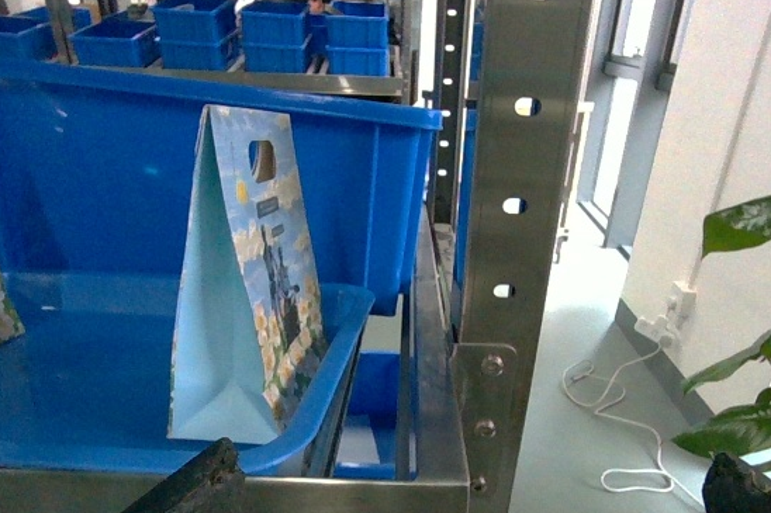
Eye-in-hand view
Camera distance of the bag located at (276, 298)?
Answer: 11.4 in.
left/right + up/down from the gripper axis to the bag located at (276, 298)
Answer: Left by 3.5 in and down by 2.4 in.
